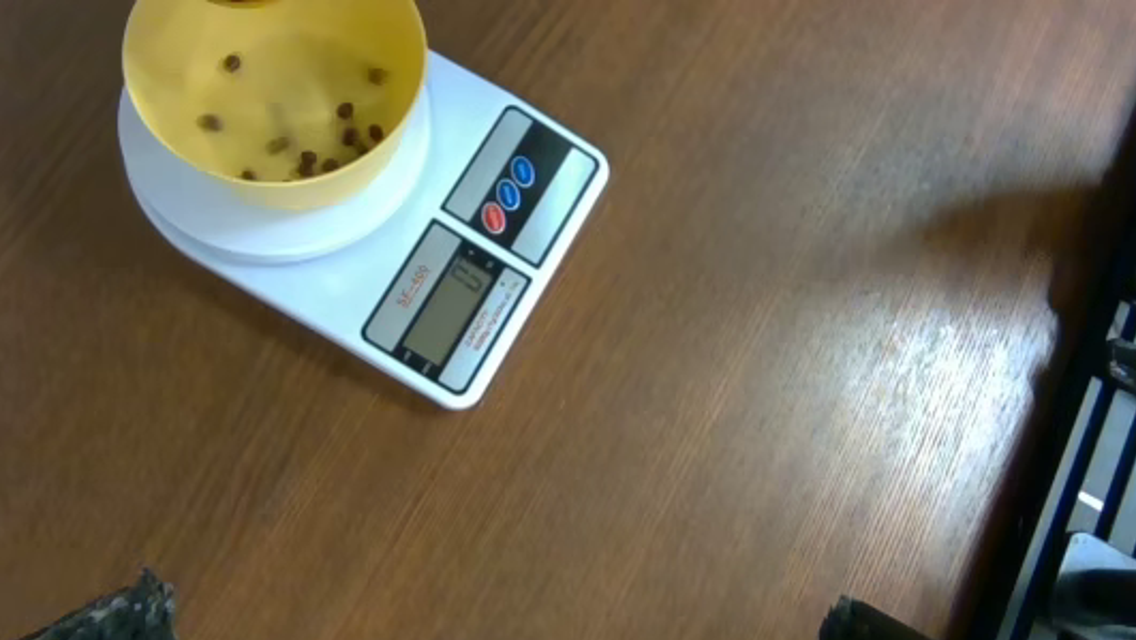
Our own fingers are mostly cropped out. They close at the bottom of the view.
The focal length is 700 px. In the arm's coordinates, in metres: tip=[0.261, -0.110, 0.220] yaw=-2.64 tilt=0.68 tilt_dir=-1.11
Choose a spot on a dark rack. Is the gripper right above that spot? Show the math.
Dark rack: at (1126, 431)
Where the gripper would land: (484, 572)
Gap right in the picture ≈ 0.317 m
Gap up in the picture ≈ 0.070 m
Picture right, in the arm's axes = (cos(yaw), sin(yaw)) = (cos(-2.64), sin(-2.64)) = (-0.877, -0.481)
Picture up, in the arm's axes = (-sin(yaw), cos(yaw)) = (0.481, -0.877)
Move = gap right · picture right + gap up · picture up = 0.317 · (-0.877, -0.481) + 0.070 · (0.481, -0.877) = (-0.244, -0.214) m
New position = tip + move = (0.261, -0.110) + (-0.244, -0.214) = (0.017, -0.324) m
Distance to move = √((-0.244)² + (-0.214)²) = 0.325 m
Lined up (within 0.02 m)? 0.325 ≥ 0.02, so no
